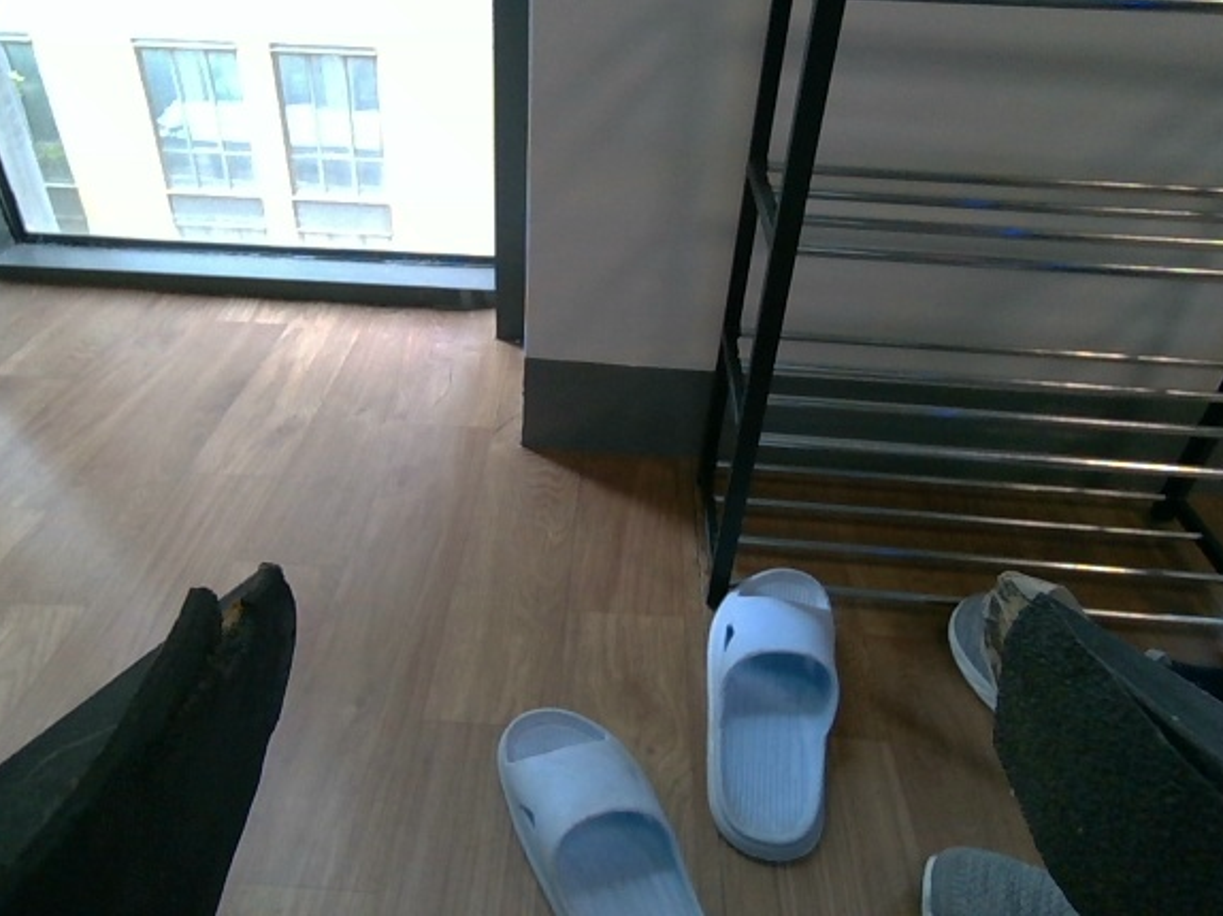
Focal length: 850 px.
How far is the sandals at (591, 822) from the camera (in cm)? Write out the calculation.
Physical span ≈ 9.5 cm
Edges: (525, 849), (655, 797)
Span in the image = √((655 − 525)² + (849 − 797)²) = 140 px
Distance from the camera = focal length × physical span / span in the image = 850 × 9.5 / 140 = 57.7 cm
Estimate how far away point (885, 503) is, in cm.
90.6
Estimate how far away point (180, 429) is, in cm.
98.5
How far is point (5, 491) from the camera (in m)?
0.89
